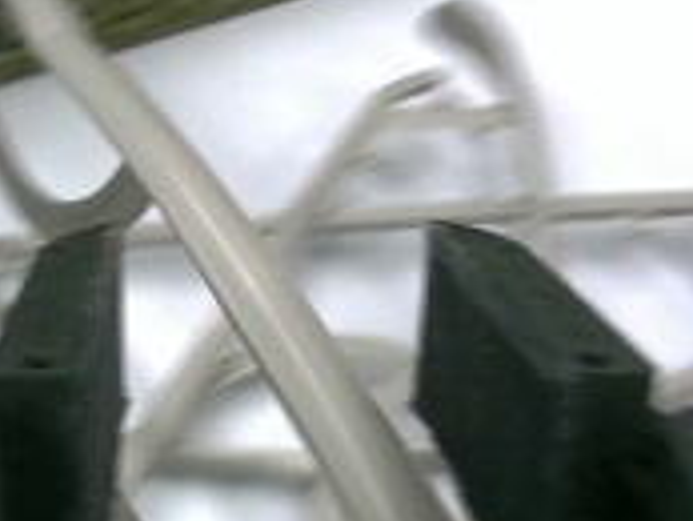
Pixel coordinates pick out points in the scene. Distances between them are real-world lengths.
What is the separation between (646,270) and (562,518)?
260mm

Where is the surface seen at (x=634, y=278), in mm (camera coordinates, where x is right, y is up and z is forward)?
(98, -6, 323)

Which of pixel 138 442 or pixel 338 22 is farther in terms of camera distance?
pixel 338 22

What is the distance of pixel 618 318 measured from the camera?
1.015ft

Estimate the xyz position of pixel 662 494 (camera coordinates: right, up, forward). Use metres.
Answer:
(0.024, -0.018, 0.074)

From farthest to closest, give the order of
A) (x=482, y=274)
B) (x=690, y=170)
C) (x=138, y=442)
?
(x=690, y=170)
(x=138, y=442)
(x=482, y=274)

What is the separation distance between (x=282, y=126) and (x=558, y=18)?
156 millimetres

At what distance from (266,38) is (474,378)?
36.6cm

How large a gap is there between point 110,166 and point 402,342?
0.493 ft

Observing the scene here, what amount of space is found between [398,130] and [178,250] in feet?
0.369

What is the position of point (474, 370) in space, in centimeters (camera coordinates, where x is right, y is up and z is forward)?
(1.2, -1.1, 9.1)

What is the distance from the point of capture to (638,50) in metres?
0.425

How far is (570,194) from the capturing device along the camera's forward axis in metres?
0.330

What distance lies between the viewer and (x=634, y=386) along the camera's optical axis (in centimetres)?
7.7

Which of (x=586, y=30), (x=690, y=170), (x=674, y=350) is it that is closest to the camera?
(x=674, y=350)

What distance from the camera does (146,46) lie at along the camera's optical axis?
0.424 m

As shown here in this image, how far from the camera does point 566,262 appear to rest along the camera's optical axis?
32.7cm

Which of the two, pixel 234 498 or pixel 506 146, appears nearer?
pixel 234 498

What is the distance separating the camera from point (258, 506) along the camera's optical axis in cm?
25.4

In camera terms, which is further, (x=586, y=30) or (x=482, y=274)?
(x=586, y=30)

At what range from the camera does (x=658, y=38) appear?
432 millimetres

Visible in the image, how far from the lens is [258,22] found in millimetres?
442

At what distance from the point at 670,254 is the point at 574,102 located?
3.68 inches
